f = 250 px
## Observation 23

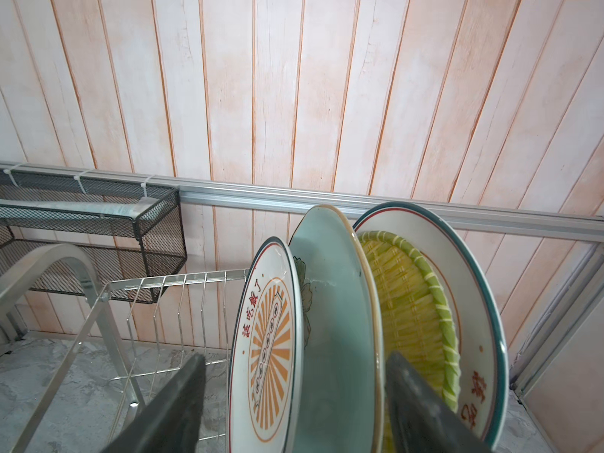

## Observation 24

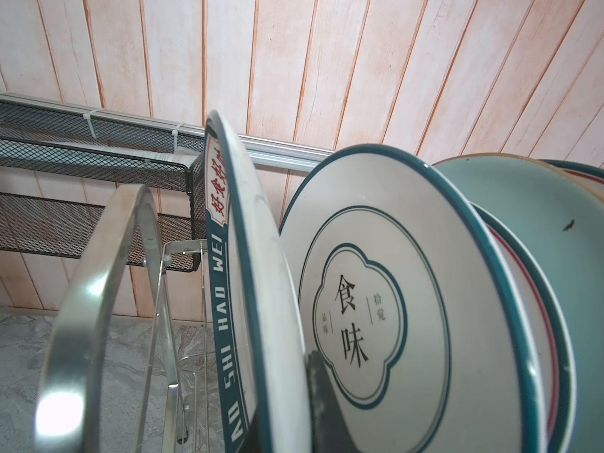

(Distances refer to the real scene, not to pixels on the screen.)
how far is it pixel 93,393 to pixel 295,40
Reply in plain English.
It's about 15.5 inches.
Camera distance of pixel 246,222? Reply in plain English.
It's about 2.9 inches away.
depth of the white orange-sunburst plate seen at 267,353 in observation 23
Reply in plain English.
Roughly 8.2 inches.
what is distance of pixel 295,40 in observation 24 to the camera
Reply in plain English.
I'd say 13.4 inches.
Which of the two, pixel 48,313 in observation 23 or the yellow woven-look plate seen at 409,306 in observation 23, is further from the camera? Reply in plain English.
It would be pixel 48,313 in observation 23.
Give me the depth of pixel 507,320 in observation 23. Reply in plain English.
Its depth is about 22.2 inches.
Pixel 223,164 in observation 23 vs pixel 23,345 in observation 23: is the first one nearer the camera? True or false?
true
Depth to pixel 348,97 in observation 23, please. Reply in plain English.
15.4 inches, roughly.
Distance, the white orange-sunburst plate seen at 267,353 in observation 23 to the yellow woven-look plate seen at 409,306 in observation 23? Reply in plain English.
Estimated: 4.6 inches.
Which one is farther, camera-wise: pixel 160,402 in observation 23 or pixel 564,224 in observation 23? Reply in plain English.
It would be pixel 564,224 in observation 23.
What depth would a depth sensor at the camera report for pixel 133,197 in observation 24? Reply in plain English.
It's about 5.3 inches away.
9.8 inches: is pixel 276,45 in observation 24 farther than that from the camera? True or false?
true
